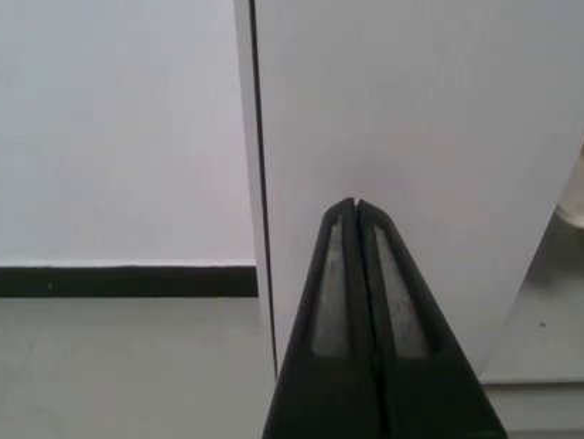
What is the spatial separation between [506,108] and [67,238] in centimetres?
63.3

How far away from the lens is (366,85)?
0.286m

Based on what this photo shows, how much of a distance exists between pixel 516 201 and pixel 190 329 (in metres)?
0.535

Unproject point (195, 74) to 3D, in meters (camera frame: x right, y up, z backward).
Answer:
(-0.110, 0.167, -0.550)

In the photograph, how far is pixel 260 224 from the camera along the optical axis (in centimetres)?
34.7

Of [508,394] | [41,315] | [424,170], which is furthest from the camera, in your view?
[41,315]

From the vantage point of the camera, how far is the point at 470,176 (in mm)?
329

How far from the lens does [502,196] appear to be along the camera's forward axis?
0.341 m

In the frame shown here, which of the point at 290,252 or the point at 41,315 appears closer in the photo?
the point at 290,252

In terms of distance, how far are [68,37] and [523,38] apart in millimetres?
471

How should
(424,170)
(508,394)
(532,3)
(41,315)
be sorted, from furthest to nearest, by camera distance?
(41,315), (508,394), (424,170), (532,3)

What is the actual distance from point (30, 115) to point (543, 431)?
2.528ft

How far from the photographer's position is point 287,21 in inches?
10.33

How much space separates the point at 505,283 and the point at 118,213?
1.707 ft

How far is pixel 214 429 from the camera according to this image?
0.606 meters

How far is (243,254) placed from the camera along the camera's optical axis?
0.720 metres

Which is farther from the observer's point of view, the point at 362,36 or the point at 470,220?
the point at 470,220

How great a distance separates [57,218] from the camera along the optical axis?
2.246 feet

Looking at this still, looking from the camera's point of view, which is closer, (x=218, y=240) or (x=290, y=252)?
(x=290, y=252)

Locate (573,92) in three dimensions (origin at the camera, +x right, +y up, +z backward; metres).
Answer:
(0.180, 0.081, -0.290)

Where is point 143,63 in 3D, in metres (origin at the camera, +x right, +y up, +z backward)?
(-0.168, 0.177, -0.544)

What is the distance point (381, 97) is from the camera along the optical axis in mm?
291

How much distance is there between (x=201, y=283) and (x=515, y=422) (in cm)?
49.5
